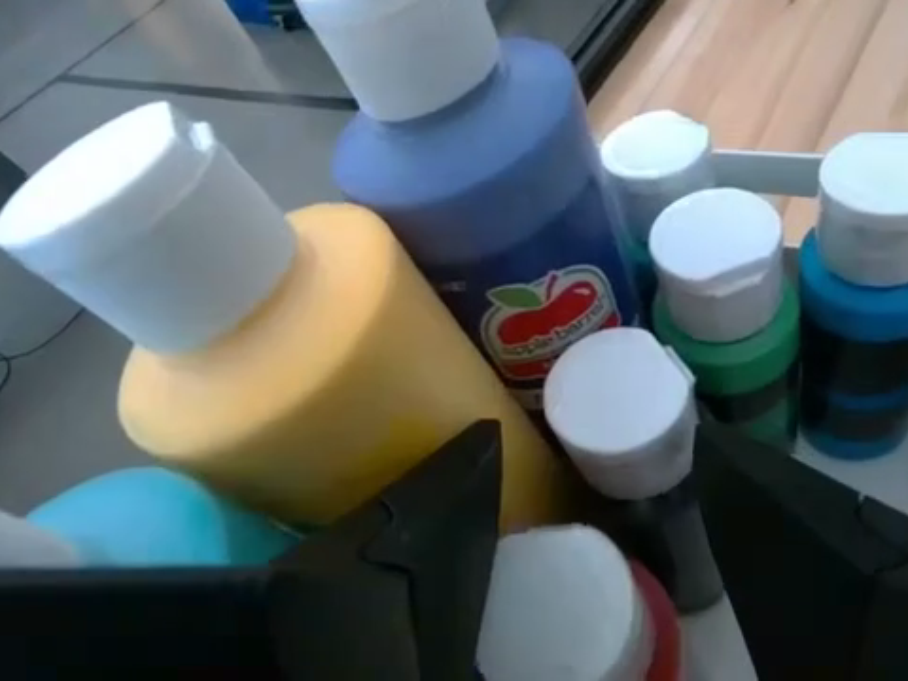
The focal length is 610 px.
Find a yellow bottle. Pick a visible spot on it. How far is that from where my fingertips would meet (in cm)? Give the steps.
Where the fingertips would meet: pixel (602, 453), depth ≈ 11.0 cm
Yellow bottle: pixel (307, 377), depth ≈ 7.8 cm
Ahead = object depth - fingertip depth = 7.8 - 11.0 = -3.2 cm
Right of the fingertips ≈ -4.1 cm
Down from the fingertips ≈ -1.5 cm
Straight-line distance = sqrt(ahead^2 + right^2 + down^2) = sqrt((-3.2)^2 + (-4.1)^2 + (-1.5)^2) = 5.4 cm
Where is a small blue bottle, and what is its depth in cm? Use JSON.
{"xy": [468, 157], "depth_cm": 10.1}
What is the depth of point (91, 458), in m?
1.572
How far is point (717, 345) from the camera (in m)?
0.134
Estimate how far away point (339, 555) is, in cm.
6.2
